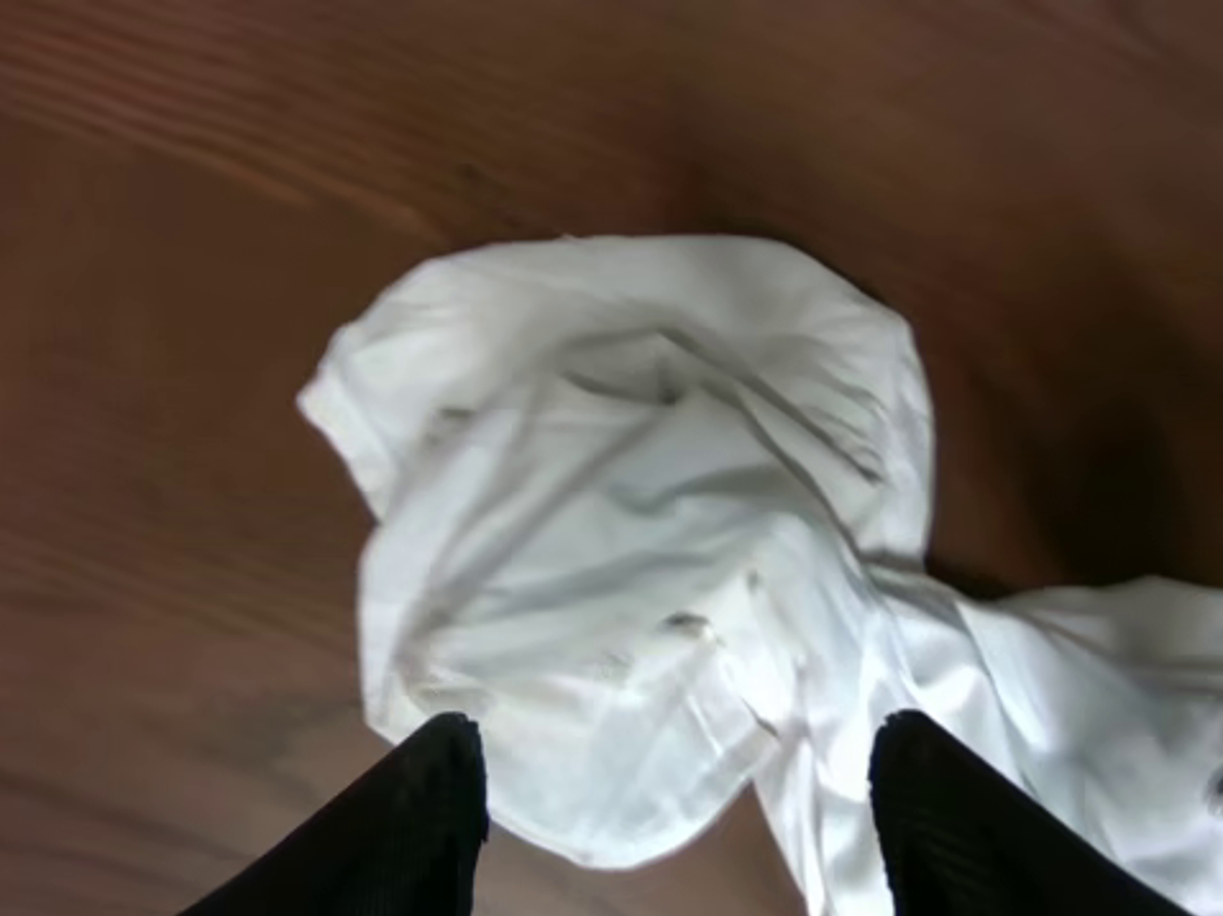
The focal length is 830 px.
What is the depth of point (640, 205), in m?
0.382
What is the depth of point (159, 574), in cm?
32.1
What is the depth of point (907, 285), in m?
0.394
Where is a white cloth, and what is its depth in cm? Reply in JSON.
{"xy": [633, 625], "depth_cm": 24.9}
